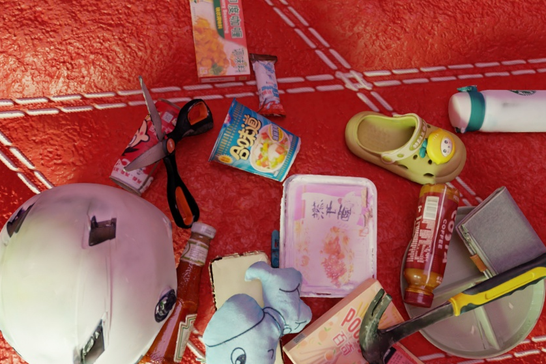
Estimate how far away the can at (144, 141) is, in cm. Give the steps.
Opposite edges: (169, 101), (124, 189)
Actual span across the view ≈ 13.9 cm
Span in the image = √((169 - 124)² + (189 - 101)²) = 99 px
Focal length ≈ 600 px
Depth = focal length · actual span / span in the image = 600 · 13.9 / 99 = 84.2 cm
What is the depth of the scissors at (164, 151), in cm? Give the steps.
Opposite edges: (196, 98), (178, 226)
Actual span across the view ≈ 17.2 cm
Span in the image = √((196 - 178)² + (226 - 98)²) = 129 px
Depth = focal length · actual span / span in the image = 600 · 17.2 / 129 = 80.0 cm
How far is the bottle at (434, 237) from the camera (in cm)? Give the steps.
Opposite edges: (442, 183), (415, 306)
Actual span across the view ≈ 18.0 cm
Span in the image = √((442 - 415)² + (306 - 183)²) = 126 px
Depth = focal length · actual span / span in the image = 600 · 18.0 / 126 = 85.7 cm
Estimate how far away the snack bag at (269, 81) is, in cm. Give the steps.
Opposite edges: (262, 54), (271, 116)
Actual span across the view ≈ 9.5 cm
Span in the image = √((271 - 262)² + (116 - 54)²) = 63 px
Depth = focal length · actual span / span in the image = 600 · 9.5 / 63 = 90.5 cm
